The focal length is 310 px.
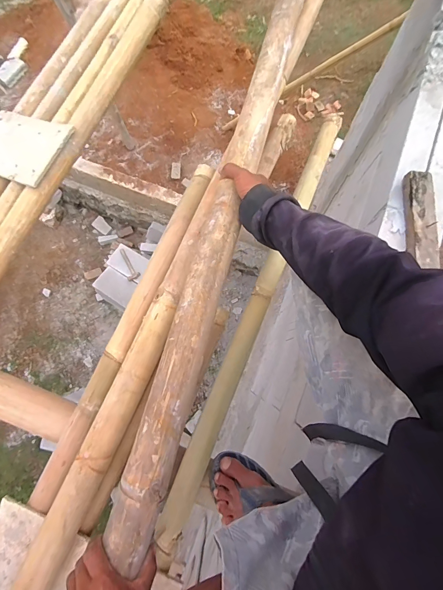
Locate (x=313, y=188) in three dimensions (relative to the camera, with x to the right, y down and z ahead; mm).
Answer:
(208, -242, 700)

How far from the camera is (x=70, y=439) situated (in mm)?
552

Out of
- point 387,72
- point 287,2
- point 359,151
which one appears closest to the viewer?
point 287,2

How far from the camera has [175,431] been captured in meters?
0.434

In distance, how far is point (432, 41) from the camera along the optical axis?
0.966 meters

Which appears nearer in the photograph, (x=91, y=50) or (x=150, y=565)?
(x=150, y=565)

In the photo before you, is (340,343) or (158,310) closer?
(340,343)

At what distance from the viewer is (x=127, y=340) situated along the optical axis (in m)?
0.600

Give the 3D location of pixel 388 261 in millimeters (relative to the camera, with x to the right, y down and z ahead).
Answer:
(177, -36, 327)

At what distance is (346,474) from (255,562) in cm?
18.8

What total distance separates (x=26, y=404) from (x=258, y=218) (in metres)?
0.589

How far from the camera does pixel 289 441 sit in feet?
2.786

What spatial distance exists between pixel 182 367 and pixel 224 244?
0.210 m

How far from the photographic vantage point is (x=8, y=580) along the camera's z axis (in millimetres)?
508

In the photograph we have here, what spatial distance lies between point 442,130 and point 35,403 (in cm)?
122.8

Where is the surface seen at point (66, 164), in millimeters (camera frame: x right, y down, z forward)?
(-374, -313, 742)

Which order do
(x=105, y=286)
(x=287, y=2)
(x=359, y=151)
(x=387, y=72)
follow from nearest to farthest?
1. (x=287, y=2)
2. (x=359, y=151)
3. (x=387, y=72)
4. (x=105, y=286)

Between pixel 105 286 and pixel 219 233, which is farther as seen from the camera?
pixel 105 286

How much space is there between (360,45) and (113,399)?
2.478 metres

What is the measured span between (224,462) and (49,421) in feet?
1.149

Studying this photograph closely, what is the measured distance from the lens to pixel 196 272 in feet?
1.626

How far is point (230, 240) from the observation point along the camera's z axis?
51.7 centimetres

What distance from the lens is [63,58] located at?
0.868 m
